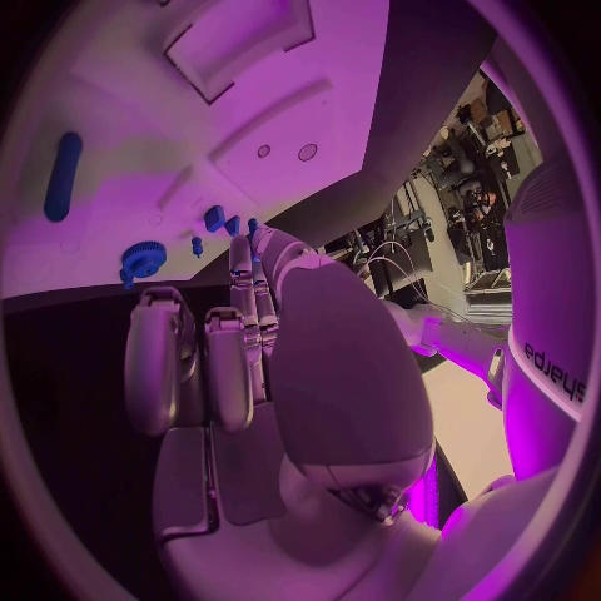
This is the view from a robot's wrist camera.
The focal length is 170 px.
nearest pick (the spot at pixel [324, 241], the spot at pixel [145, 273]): The spot at pixel [145, 273]
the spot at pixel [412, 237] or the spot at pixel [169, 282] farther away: The spot at pixel [412, 237]
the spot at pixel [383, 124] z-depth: 14.8 cm
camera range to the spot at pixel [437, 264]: 232.0 cm
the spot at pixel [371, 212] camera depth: 48.7 cm
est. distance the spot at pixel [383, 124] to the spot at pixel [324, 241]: 44.6 cm
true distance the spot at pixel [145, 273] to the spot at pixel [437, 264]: 347.4 cm
